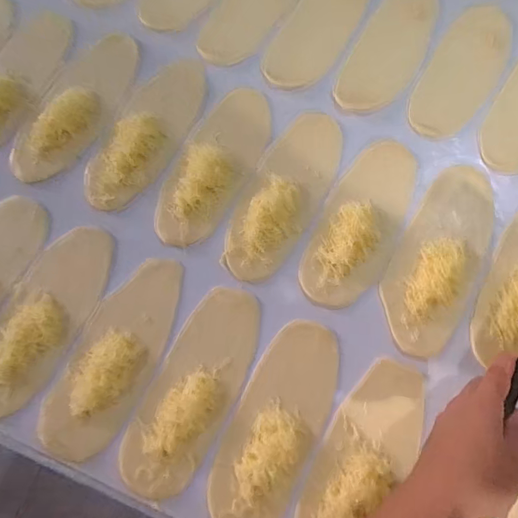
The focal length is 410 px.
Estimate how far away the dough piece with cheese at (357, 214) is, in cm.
47.6
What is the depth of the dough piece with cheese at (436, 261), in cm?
46.9
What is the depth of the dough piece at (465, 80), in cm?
52.9
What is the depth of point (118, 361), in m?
0.436
